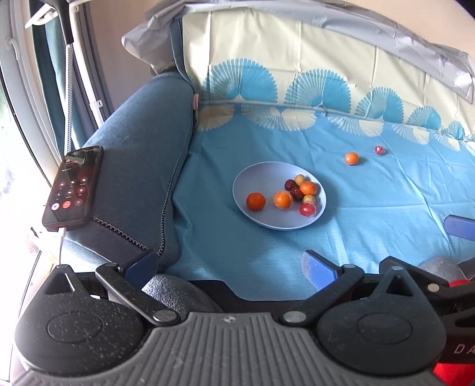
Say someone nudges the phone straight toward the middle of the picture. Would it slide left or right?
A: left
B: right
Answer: B: right
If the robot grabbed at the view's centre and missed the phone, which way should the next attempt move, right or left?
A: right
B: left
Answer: B: left
